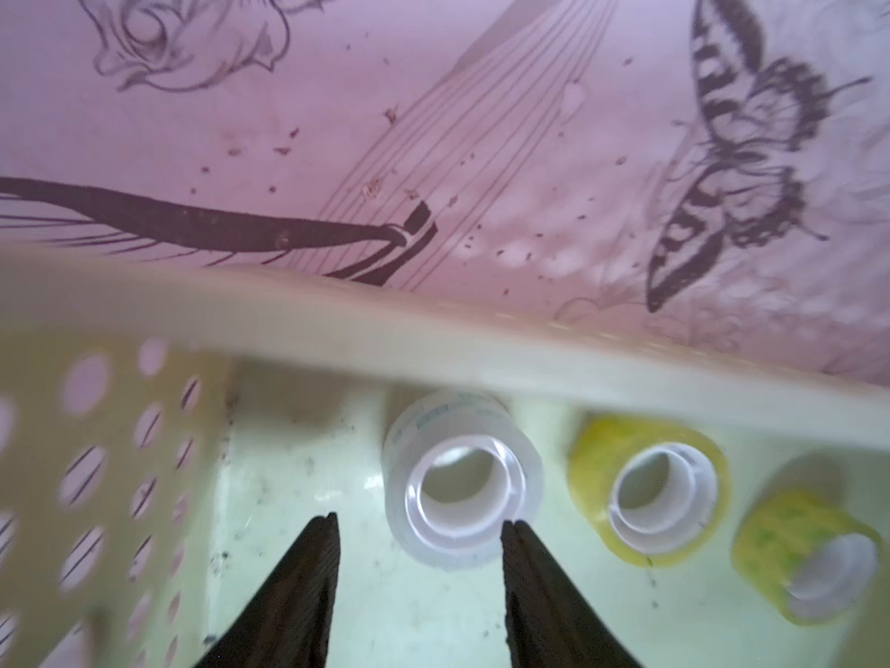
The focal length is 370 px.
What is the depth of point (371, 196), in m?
0.103
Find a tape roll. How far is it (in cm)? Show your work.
Pixel: (652, 532)
Endpoints: (569, 477), (725, 508)
Span in the image = sqrt((725 - 569)**2 + (508 - 477)**2) = 159 px
Physical span ~ 5.6 cm
Depth = focal length * physical span / span in the image = 370 * 5.6 / 159 = 13.0 cm
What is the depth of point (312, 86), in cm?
9.5
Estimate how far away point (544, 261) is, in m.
0.114
